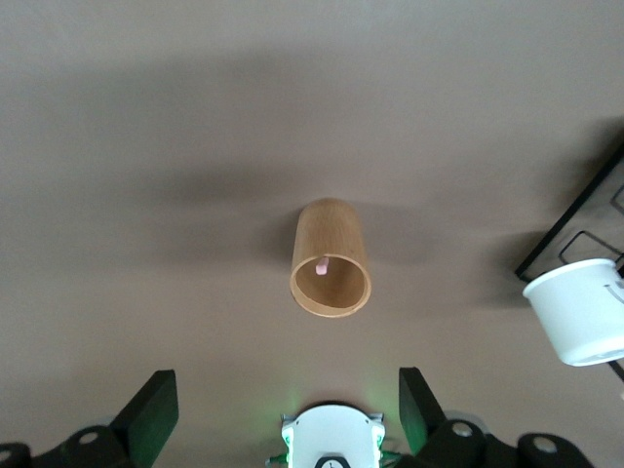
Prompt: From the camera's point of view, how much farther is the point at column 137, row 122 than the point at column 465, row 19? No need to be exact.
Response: Looks like 58 millimeters.

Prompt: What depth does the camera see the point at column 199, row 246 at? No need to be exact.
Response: 505 millimeters or so.

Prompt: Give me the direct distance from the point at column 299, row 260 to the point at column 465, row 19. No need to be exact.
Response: Just about 285 millimeters.

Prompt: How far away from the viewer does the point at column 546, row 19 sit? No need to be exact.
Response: It's 364 millimeters away.

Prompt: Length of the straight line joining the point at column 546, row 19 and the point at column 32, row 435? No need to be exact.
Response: My estimate is 1059 millimeters.

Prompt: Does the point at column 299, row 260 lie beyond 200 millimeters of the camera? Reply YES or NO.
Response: YES

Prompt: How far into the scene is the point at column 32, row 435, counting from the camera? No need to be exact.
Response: The point at column 32, row 435 sits about 741 millimeters away.

